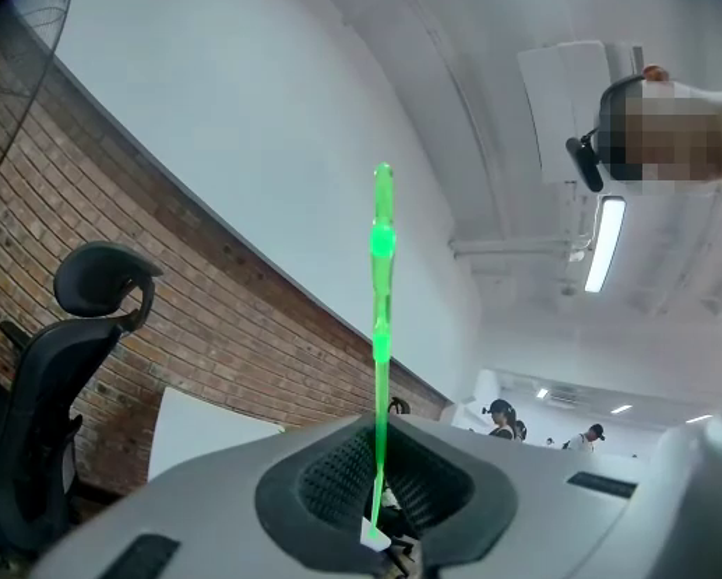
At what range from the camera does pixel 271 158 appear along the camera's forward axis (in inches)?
32.95

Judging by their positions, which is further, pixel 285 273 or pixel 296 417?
pixel 296 417

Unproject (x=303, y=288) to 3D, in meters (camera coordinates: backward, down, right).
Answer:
(-1.015, -0.005, -0.279)

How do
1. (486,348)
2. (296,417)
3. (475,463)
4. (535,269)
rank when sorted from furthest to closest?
(486,348) → (535,269) → (296,417) → (475,463)

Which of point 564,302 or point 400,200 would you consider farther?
point 564,302

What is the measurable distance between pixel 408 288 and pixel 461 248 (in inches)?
37.65

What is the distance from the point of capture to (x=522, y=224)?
6.300 feet

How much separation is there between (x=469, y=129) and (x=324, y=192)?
138.6 cm

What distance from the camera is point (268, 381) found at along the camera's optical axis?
0.993m

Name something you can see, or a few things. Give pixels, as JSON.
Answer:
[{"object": "star stick", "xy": [380, 298]}]

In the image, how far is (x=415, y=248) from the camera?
1646 mm

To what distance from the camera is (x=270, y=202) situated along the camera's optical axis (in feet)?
2.807

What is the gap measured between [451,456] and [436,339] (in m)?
2.101

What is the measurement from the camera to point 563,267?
180.2 centimetres

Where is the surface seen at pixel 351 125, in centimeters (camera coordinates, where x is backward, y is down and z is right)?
(-112.7, -100.1, -7.1)

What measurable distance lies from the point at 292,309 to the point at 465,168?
190.8cm

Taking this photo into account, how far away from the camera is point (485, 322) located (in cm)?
306.2

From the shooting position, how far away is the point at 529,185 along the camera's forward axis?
5.141 ft
